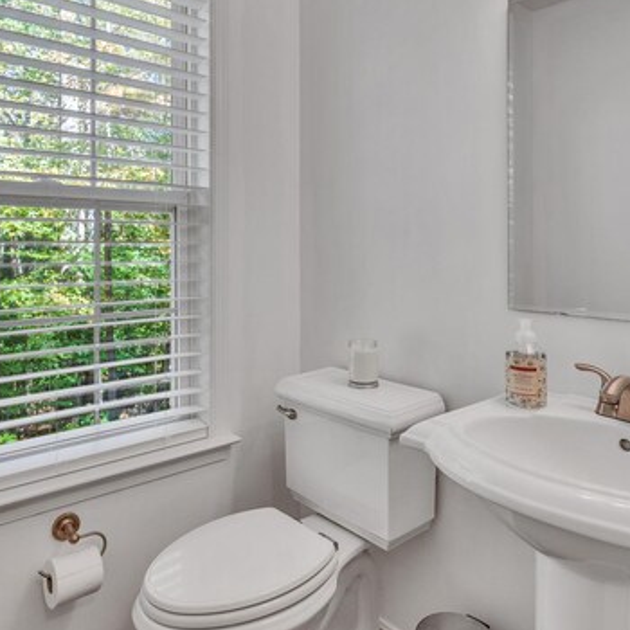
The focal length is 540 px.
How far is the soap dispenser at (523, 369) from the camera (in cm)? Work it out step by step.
Edges: (526, 318), (525, 408)
Actual size ≈ 19.2 cm
Size in pixels = √((526 - 525)² + (408 - 318)²) = 90 px
Depth = focal length · actual size / size in pixels = 540 · 19.2 / 90 = 115.2 cm
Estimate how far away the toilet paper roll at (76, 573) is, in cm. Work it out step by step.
Edges: (42, 587), (104, 562)
Actual size ≈ 16.0 cm
Size in pixels = √((104 - 42)² + (587 - 562)²) = 67 px
Depth = focal length · actual size / size in pixels = 540 · 16.0 / 67 = 129.0 cm
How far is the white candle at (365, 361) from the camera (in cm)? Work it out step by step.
Edges: (363, 339), (363, 388)
Actual size ≈ 13.7 cm
Size in pixels = 388 - 339 = 49 px
Depth = focal length · actual size / size in pixels = 540 · 13.7 / 49 = 151.0 cm
